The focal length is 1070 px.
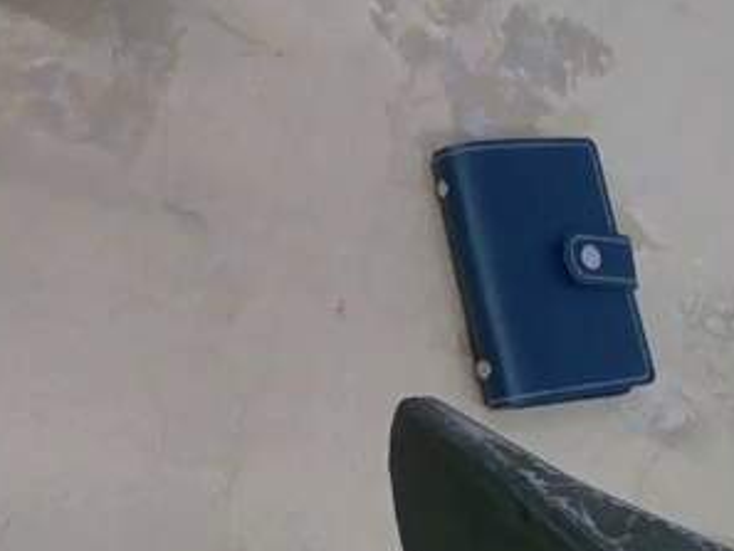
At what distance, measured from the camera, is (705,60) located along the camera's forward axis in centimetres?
54.8

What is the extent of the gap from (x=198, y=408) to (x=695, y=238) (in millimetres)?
255

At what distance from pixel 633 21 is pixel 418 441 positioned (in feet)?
1.40

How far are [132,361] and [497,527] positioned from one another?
10.39 inches

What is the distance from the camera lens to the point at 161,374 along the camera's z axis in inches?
14.39

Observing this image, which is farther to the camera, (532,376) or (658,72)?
(658,72)

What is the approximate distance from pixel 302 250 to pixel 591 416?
141mm

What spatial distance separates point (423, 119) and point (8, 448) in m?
0.22

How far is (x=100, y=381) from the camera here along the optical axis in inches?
13.90

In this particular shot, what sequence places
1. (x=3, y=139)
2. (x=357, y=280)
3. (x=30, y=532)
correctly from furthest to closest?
(x=357, y=280) > (x=3, y=139) > (x=30, y=532)

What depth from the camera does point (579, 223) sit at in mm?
454

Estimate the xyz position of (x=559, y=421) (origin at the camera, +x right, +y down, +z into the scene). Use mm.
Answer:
(73, 58, 452)

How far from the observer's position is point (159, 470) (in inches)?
14.09

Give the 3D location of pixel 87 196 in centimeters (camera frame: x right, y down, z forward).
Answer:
(-9.9, -2.8, 36.5)

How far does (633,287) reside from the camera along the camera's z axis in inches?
18.20

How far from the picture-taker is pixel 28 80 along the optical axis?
1.189 ft

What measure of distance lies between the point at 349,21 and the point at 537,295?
0.13 metres

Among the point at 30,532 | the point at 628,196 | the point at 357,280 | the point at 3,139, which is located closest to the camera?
the point at 30,532

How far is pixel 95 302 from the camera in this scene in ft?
1.18

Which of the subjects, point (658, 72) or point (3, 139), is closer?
point (3, 139)

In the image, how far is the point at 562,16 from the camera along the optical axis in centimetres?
50.6

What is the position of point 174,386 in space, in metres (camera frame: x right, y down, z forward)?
(-0.068, 0.039, 0.367)

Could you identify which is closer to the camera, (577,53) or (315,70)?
(315,70)
